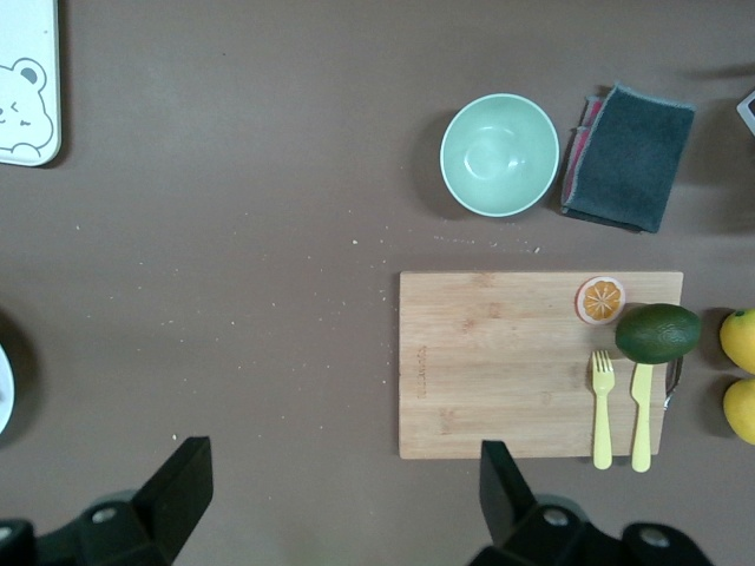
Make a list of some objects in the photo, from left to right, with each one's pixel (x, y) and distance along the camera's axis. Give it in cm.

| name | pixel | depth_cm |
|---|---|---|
| white bear tray | [30, 98] | 48.7 |
| mint green bowl | [499, 155] | 49.6 |
| wooden cutting board | [504, 356] | 54.4 |
| orange slice | [601, 300] | 52.6 |
| yellow fork | [603, 375] | 53.9 |
| folded blue cloth | [628, 146] | 49.3 |
| yellow knife | [642, 380] | 54.9 |
| green avocado | [660, 333] | 47.9 |

